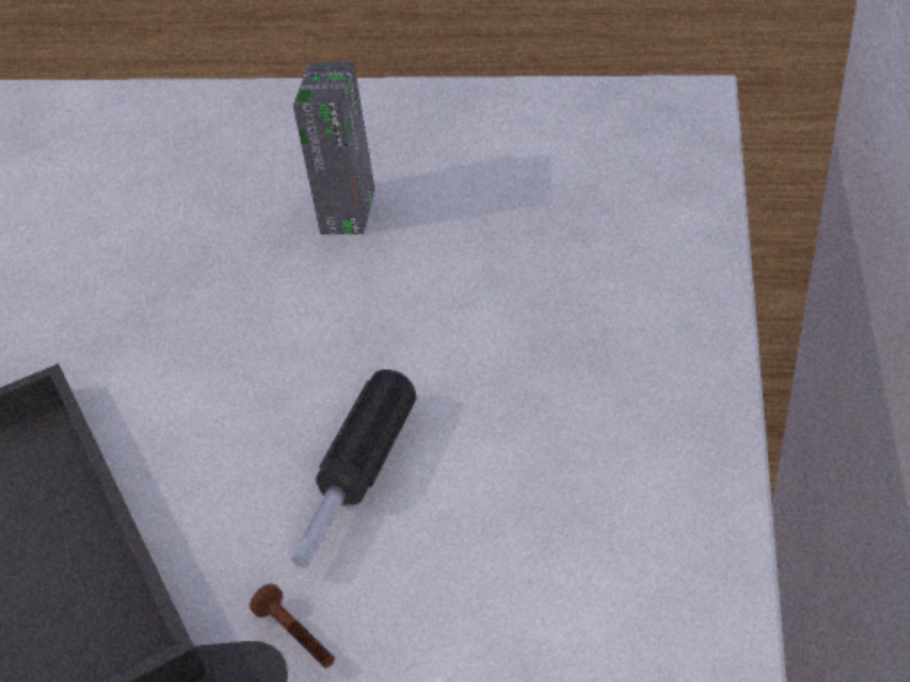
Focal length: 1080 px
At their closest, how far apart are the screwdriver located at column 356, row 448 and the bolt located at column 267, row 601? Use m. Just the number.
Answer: 0.01
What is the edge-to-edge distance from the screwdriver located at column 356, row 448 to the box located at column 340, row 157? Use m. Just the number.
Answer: 0.14
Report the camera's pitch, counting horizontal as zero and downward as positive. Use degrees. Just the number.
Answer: 42
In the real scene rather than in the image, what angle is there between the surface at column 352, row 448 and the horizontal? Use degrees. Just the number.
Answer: 8
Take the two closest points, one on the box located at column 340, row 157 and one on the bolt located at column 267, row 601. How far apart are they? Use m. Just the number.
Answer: 0.25
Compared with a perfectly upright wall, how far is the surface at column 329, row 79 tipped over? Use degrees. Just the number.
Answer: 90
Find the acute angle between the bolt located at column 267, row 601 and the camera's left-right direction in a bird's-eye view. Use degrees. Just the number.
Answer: 46
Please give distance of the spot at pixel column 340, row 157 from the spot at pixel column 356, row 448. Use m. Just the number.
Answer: 0.20
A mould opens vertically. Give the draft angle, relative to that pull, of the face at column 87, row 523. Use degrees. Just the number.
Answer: 90
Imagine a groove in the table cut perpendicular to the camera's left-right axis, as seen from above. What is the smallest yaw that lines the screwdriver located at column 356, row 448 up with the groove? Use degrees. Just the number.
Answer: 24
